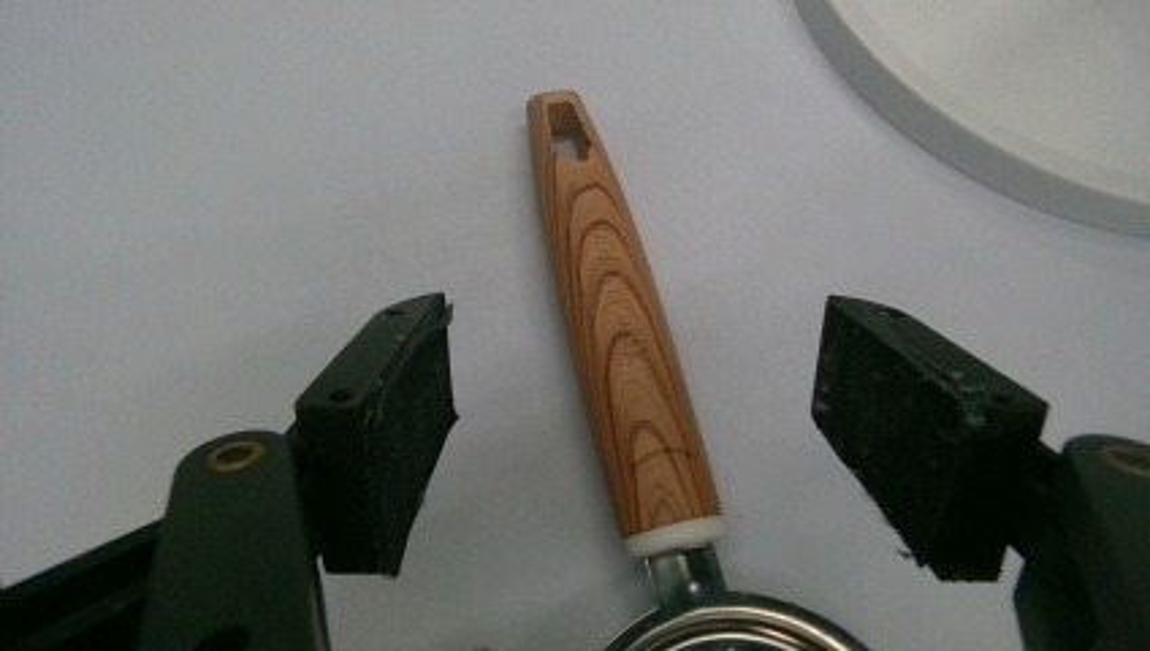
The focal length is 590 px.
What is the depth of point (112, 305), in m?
0.15
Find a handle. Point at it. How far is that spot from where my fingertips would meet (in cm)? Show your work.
Where the fingertips would meet: at (625, 365), depth ≈ 11.4 cm
Handle: at (636, 400), depth ≈ 12.2 cm
Ahead = object depth - fingertip depth = 12.2 - 11.4 = 0.8 cm
Right of the fingertips ≈ 0.3 cm
Down from the fingertips ≈ 0.8 cm
Straight-line distance = √(ahead² + right² + down²) = √(0.8² + 0.3² + 0.8²) = 1.2 cm
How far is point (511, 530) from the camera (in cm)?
13.0
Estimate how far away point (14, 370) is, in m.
0.14
